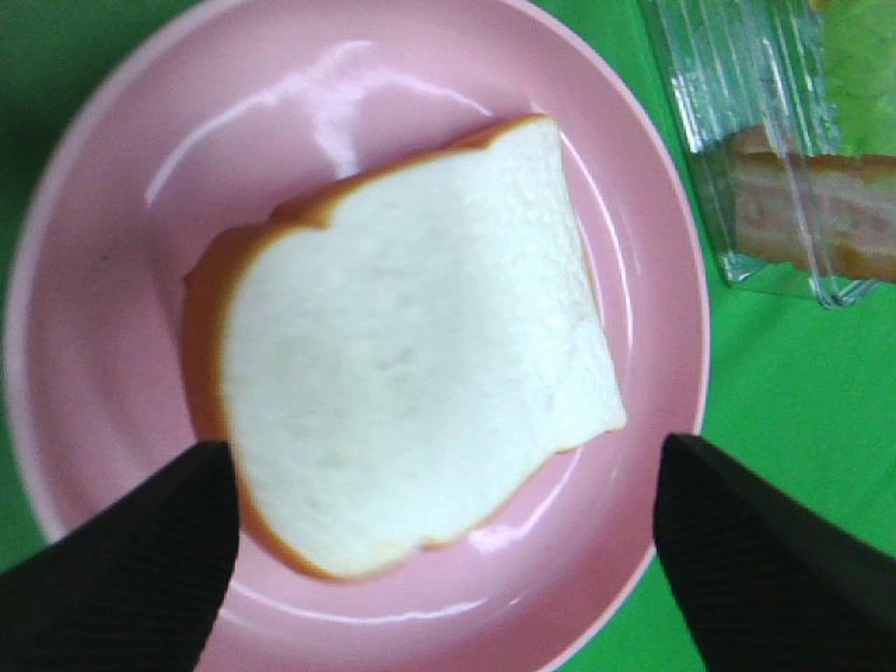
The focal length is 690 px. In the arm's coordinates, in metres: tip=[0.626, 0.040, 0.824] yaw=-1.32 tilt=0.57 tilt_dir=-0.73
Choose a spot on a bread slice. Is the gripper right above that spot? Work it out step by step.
Bread slice: pixel (396, 350)
Going straight down, the gripper lands at: (316, 411)
Gap right in the picture ≈ 0.023 m
Gap up in the picture ≈ 0.015 m
Picture right, in the arm's axes = (cos(yaw), sin(yaw)) = (cos(-1.32), sin(-1.32)) = (0.248, -0.969)
Picture up, in the arm's axes = (-sin(yaw), cos(yaw)) = (0.969, 0.248)
Move = gap right × picture right + gap up × picture up = 0.023 × (0.248, -0.969) + 0.015 × (0.969, 0.248) = (0.020, -0.019) m
Target = tip + move = (0.626, 0.040) + (0.020, -0.019) = (0.646, 0.021) m
Distance to move = √(0.020² + (-0.019)²) = 0.028 m
Lined up (within 0.02 m)? 0.028 ≥ 0.02, so no
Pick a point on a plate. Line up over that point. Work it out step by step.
Plate: pixel (259, 101)
Going straight down, the gripper lands at: (316, 411)
Gap right in the picture ≈ -0.011 m
Gap up in the picture ≈ 0.082 m
Picture right, in the arm's axes = (cos(yaw), sin(yaw)) = (cos(-1.32), sin(-1.32)) = (0.248, -0.969)
Picture up, in the arm's axes = (-sin(yaw), cos(yaw)) = (0.969, 0.248)
Move = gap right × picture right + gap up × picture up = -0.011 × (0.248, -0.969) + 0.082 × (0.969, 0.248) = (0.077, 0.031) m
Target = tip + move = (0.626, 0.040) + (0.077, 0.031) = (0.703, 0.071) m
Distance to move = √(0.077² + 0.031²) = 0.083 m
Lined up to begin with (within 0.02 m)? 0.083 ≥ 0.02, so no
